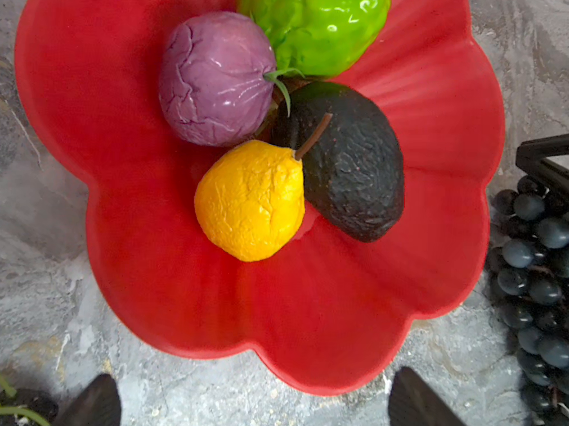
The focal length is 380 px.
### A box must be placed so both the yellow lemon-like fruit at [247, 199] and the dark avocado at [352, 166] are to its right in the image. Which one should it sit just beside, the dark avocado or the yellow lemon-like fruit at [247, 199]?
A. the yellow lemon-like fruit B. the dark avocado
A.

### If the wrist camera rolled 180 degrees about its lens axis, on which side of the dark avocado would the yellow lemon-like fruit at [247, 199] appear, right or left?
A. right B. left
A.

